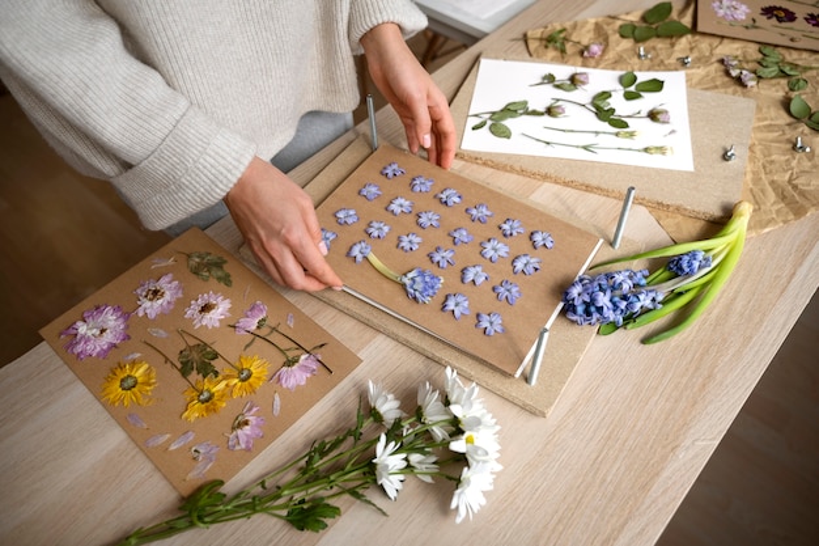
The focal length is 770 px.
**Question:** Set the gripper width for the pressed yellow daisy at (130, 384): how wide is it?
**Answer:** 56 mm

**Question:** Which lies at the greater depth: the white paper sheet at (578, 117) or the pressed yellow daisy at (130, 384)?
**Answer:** the white paper sheet

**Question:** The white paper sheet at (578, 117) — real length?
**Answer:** 266 mm

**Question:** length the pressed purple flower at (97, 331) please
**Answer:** 71 mm

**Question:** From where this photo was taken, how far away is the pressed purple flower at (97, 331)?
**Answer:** 769 mm

